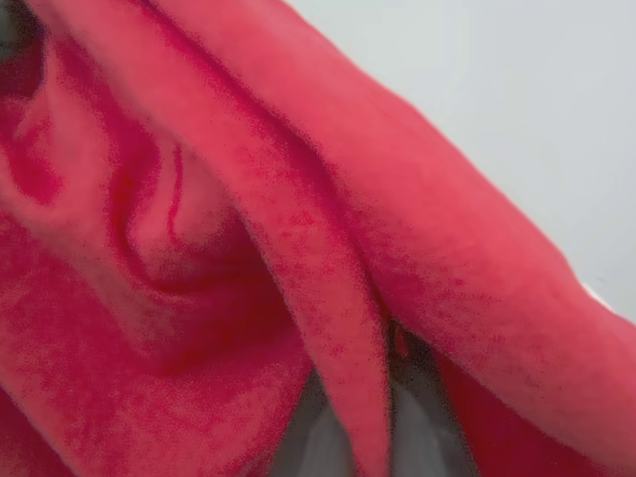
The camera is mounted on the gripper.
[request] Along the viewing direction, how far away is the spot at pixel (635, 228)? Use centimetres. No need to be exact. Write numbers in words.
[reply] fifty-four centimetres
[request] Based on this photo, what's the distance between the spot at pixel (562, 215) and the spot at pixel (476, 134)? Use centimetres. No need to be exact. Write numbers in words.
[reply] seventeen centimetres
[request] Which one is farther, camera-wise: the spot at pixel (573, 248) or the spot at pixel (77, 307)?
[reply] the spot at pixel (573, 248)
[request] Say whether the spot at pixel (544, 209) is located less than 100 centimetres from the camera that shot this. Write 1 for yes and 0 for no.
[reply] 1
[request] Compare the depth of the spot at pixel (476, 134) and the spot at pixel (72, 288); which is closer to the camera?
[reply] the spot at pixel (72, 288)
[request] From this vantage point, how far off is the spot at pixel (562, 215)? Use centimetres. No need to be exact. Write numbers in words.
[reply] sixty-one centimetres
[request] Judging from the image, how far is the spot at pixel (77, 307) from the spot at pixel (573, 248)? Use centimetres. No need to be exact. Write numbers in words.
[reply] sixty-six centimetres
